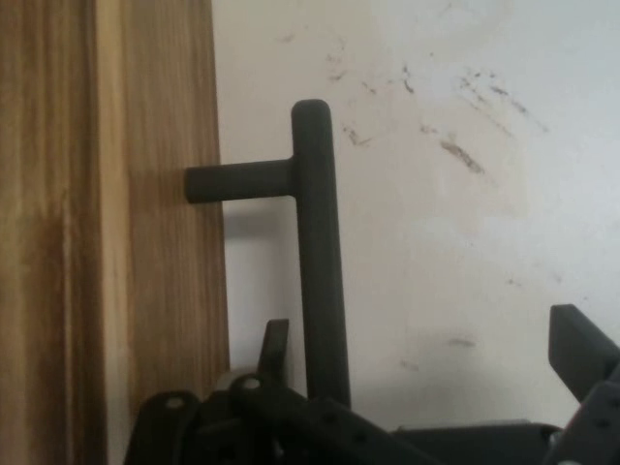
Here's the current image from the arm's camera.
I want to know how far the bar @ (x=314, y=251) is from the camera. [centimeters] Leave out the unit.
20.1
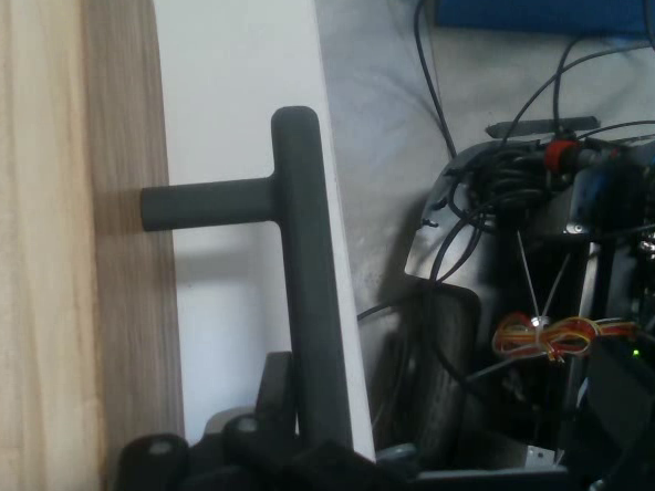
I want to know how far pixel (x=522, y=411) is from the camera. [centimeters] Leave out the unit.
61.4
